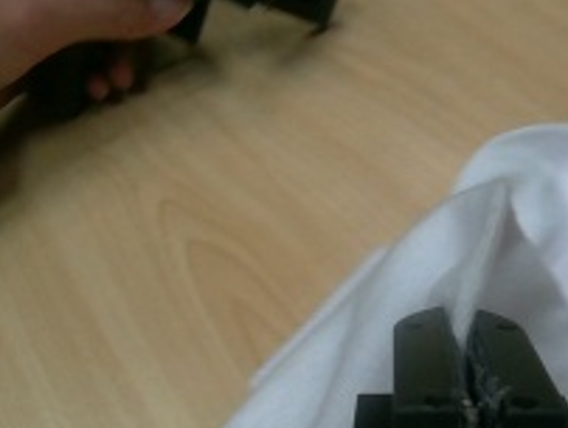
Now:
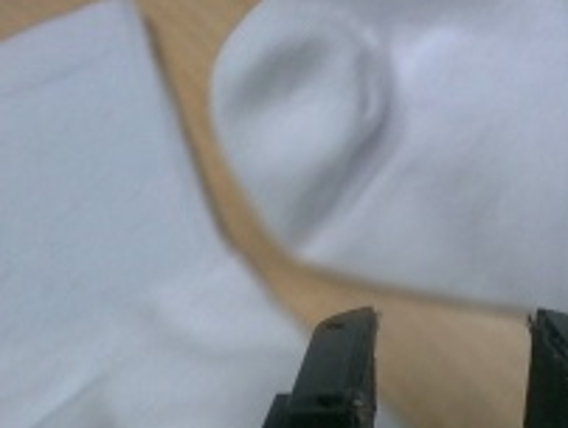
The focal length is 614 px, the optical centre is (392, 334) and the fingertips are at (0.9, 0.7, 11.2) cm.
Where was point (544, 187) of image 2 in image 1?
out of view
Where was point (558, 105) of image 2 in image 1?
out of view
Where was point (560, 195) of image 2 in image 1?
out of view
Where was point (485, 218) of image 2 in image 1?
out of view
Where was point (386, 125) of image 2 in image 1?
[560, 230]
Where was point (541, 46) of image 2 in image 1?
out of view
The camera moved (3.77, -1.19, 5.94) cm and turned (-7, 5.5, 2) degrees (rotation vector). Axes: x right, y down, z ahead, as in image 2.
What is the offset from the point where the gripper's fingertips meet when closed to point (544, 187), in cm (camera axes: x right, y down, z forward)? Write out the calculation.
Match in image 1: out of view, so can't triangulate
Depth by eye ≈ 14.6 cm
Right of the camera = (x − centre x) × depth / focal length = (544 − 392) × 14.6 / 614 = 3.6 cm
Down from the camera = (y − centre y) × depth / focal length = (187 − 334) × 14.6 / 614 = -3.5 cm
Offset = (right, down, depth) − fingertips = (3.6, -3.5, 14.6) − (0.9, 0.7, 11.2) = (2.7, -4.2, 3.4) cm
Between the fingers? no
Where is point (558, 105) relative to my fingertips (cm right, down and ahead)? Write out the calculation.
Match in image 1: out of view, so can't triangulate
Depth by eye ≈ 14.9 cm
Right of the camera = (x − centre x) × depth / focal length = (558 − 392) × 14.9 / 614 = 4.0 cm
Down from the camera = (y − centre y) × depth / focal length = (105 − 334) × 14.9 / 614 = -5.6 cm
Offset = (right, down, depth) − fingertips = (4.0, -5.6, 14.9) − (0.9, 0.7, 11.2) = (3.1, -6.3, 3.7) cm
Between the fingers? no
